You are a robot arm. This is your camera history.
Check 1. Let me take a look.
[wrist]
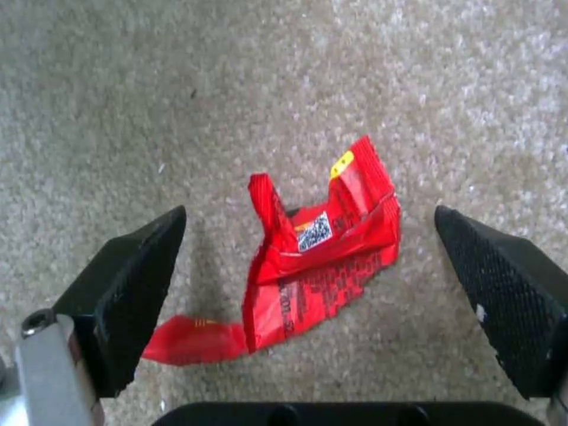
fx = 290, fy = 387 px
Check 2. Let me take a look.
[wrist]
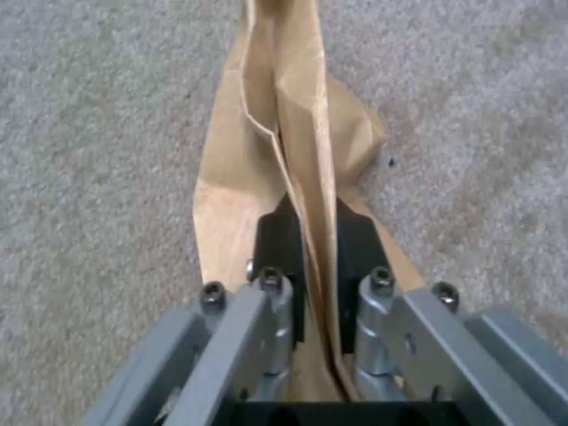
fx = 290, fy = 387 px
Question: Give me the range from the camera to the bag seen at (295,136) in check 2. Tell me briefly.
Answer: Depth: 12.2 centimetres.

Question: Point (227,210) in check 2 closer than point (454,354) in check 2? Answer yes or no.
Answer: No.

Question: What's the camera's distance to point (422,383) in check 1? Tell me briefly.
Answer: Close to 11.3 centimetres.

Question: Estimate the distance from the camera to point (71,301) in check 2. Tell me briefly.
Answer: About 14.8 centimetres from the camera.

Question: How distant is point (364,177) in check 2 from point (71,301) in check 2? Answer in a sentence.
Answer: They're about 16.3 centimetres apart.

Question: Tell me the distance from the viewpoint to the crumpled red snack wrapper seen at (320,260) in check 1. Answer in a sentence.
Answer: I'd say 11.1 centimetres.

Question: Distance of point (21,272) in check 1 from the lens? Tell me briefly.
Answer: About 13.4 centimetres from the camera.

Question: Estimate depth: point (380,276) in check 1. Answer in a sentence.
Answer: The camera is 12.0 centimetres from point (380,276) in check 1.

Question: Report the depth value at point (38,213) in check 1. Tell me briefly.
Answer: Around 13.7 centimetres.

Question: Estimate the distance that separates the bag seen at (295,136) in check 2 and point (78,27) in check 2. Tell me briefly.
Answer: 15.5 centimetres

